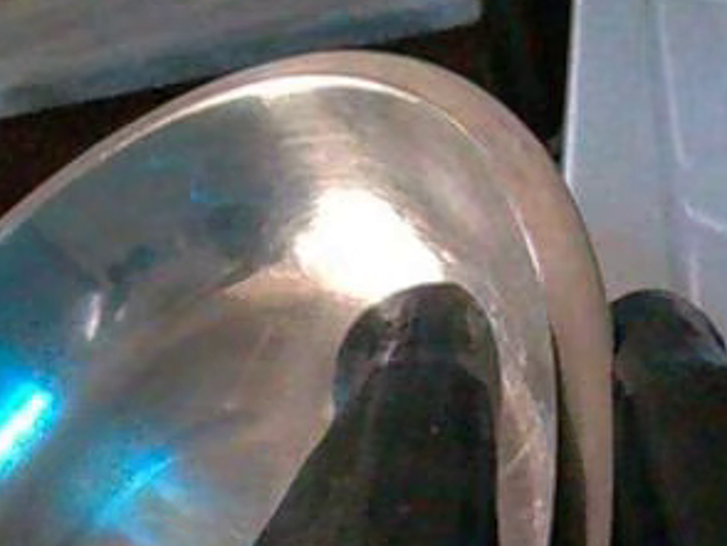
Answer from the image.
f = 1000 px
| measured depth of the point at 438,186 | 0.136 meters |
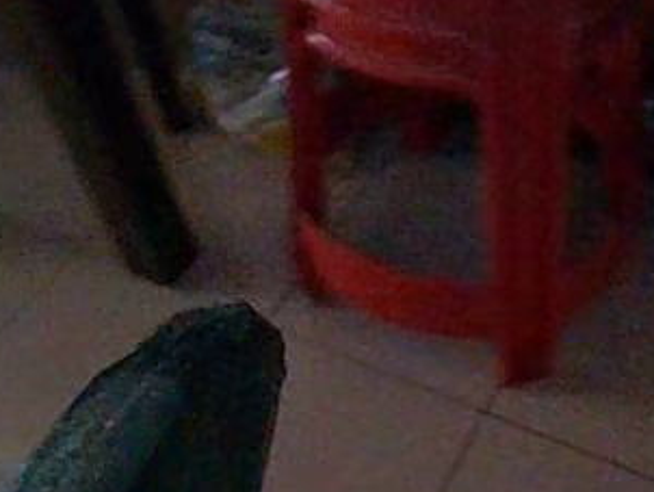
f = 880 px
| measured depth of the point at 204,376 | 0.082 meters |
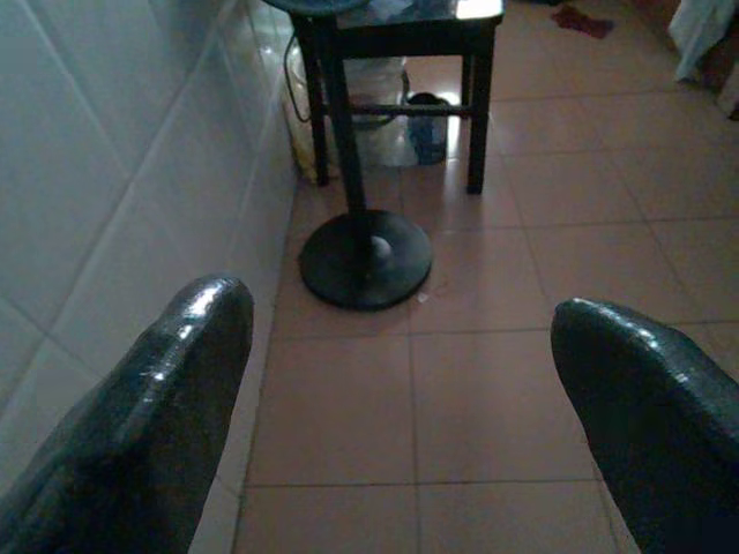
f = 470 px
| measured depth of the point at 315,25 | 0.665 meters |
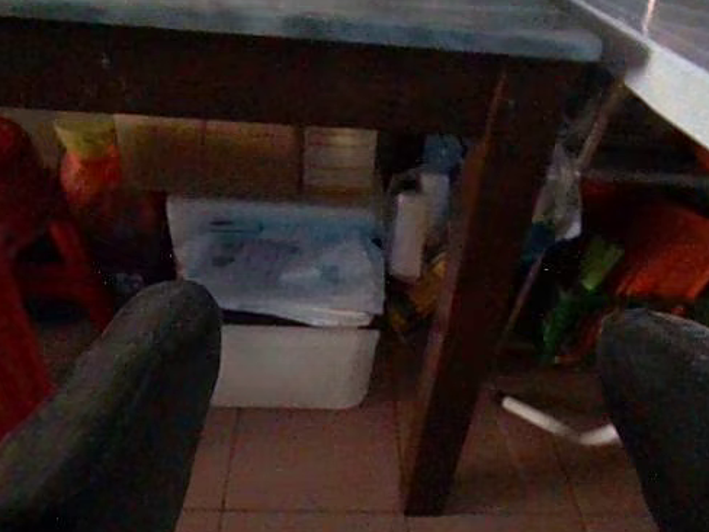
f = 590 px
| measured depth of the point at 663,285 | 0.966 meters |
